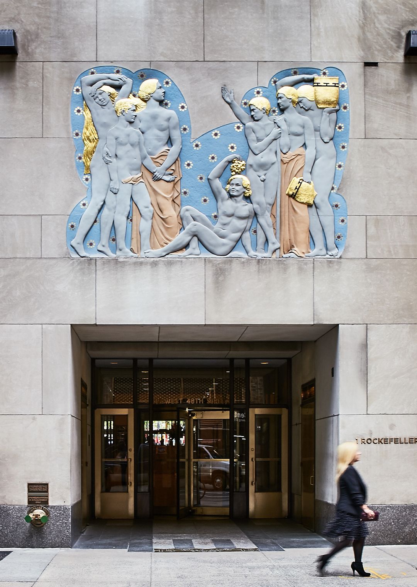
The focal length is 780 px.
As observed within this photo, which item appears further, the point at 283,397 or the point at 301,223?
the point at 283,397

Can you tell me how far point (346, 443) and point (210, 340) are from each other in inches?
203

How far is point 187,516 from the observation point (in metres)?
16.6

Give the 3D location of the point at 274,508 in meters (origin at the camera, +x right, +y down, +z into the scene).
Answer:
(1.39, 4.49, 16.33)

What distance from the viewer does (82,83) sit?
41.6ft

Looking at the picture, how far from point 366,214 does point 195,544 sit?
19.6ft

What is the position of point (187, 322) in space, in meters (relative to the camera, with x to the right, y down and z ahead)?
(-0.34, 0.46, 12.37)

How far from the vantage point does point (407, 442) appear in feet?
40.3

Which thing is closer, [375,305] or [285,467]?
[375,305]

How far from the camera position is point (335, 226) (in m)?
12.7

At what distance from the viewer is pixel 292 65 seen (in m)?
12.8

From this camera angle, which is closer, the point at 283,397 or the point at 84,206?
the point at 84,206

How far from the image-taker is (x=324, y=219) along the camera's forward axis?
1263 centimetres

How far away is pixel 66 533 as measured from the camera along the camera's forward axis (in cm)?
1197

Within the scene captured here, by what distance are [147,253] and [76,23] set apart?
3.96 metres

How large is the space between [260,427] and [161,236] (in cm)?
576

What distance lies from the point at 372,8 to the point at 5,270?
737 cm

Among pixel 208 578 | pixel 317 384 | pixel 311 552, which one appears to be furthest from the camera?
pixel 317 384

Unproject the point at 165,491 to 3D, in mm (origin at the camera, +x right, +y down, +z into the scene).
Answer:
(-925, 4254, 16781)

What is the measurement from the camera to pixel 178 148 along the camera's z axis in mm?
12656

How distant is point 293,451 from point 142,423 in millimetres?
3236

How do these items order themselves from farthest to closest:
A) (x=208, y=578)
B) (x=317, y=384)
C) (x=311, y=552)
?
1. (x=317, y=384)
2. (x=311, y=552)
3. (x=208, y=578)

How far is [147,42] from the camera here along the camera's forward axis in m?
12.8
